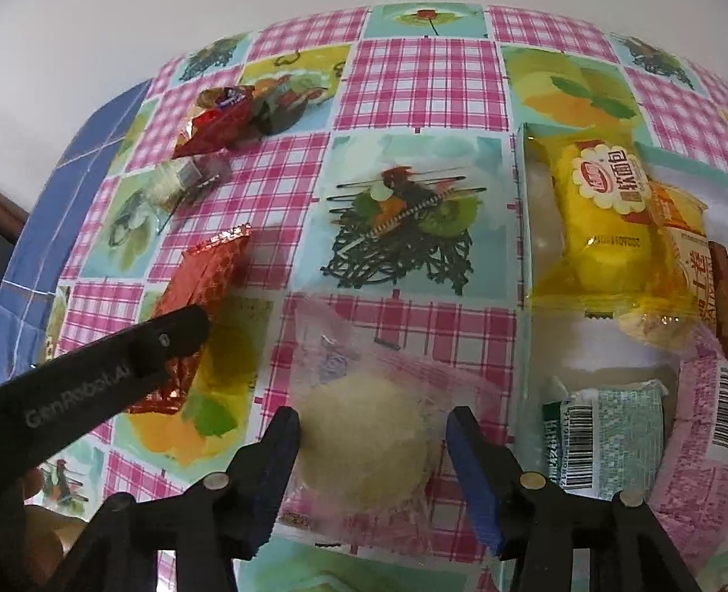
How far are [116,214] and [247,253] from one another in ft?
0.63

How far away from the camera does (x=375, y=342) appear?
0.556 feet

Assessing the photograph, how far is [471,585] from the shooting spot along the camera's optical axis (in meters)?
0.11

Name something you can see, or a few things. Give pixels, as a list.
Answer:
- clear-wrapped bun [362,442]

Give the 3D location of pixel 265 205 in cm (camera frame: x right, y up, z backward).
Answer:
(-6.6, 6.1, -22.2)

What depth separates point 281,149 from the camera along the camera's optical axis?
0.24 metres

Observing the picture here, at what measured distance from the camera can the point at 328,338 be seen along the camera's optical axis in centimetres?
17.5

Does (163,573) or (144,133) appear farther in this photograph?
(144,133)

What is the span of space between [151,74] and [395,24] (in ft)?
1.35

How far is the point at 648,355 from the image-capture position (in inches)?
5.15

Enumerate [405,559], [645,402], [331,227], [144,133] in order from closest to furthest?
[645,402] < [405,559] < [331,227] < [144,133]

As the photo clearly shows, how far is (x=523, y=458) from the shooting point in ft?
0.43

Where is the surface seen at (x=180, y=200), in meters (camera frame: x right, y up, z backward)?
(-0.137, 0.074, -0.230)

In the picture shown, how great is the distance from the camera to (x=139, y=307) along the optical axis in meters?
0.22

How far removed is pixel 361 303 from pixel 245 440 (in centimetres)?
9.6

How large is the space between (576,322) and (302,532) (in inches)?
6.67

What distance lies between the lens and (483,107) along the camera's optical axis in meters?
0.21

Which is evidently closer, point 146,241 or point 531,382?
point 531,382
